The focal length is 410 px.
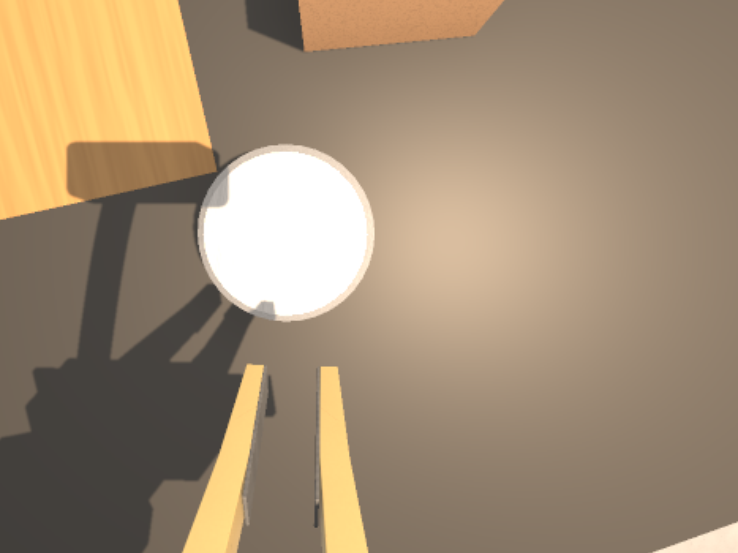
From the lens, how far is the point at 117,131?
0.203m

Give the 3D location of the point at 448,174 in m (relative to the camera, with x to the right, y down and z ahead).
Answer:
(0.040, -0.057, 0.228)

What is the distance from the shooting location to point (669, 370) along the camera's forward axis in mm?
260

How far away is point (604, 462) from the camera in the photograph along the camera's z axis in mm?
264

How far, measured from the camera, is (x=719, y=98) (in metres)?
0.239

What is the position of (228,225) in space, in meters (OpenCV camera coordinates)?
(-0.068, -0.025, 0.185)

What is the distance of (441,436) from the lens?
0.825ft

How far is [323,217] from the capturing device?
0.622 feet

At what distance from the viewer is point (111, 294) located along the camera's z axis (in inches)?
8.53

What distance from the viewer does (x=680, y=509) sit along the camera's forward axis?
0.274 m
